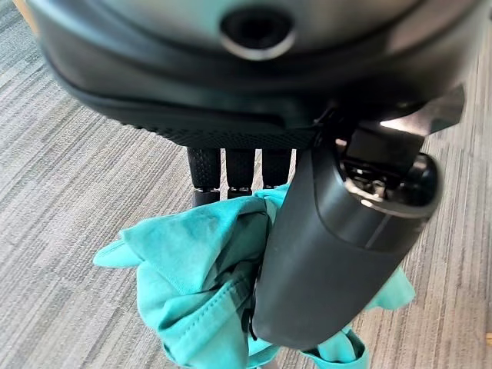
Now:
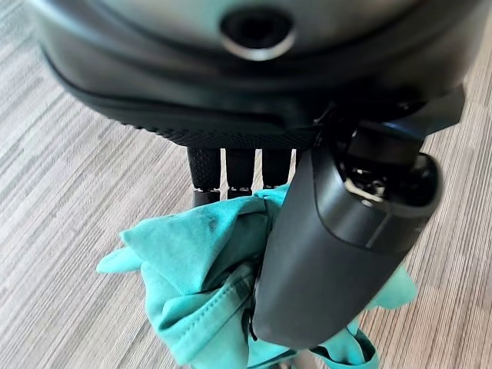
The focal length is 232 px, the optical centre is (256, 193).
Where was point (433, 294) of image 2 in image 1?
hidden
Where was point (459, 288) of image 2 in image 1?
hidden
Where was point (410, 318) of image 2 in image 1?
hidden
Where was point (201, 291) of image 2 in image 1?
moved
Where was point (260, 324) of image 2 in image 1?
on the gripper
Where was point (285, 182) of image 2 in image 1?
on the gripper
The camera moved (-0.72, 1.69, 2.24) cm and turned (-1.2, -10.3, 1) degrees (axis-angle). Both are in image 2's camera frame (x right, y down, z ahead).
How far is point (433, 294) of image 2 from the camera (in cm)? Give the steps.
Match in image 1: hidden, so can't triangulate
Depth by eye ≈ 42.8 cm
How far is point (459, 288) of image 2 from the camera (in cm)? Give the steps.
Match in image 1: hidden, so can't triangulate
Depth by eye ≈ 42.6 cm
